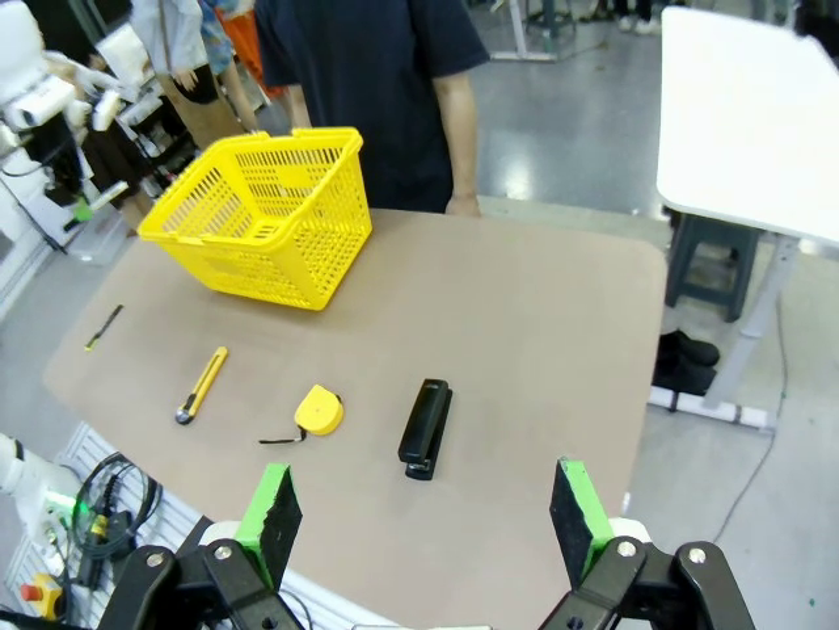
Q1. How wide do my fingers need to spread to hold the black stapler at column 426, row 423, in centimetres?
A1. Looks like 4 centimetres.

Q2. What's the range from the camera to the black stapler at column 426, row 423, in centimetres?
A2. About 53 centimetres from the camera.

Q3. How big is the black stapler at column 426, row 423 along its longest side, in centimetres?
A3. About 12 centimetres, I think.

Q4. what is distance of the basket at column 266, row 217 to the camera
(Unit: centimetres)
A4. About 91 centimetres from the camera.

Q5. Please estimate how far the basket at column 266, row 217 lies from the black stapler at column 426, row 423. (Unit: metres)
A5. approx 0.59 metres

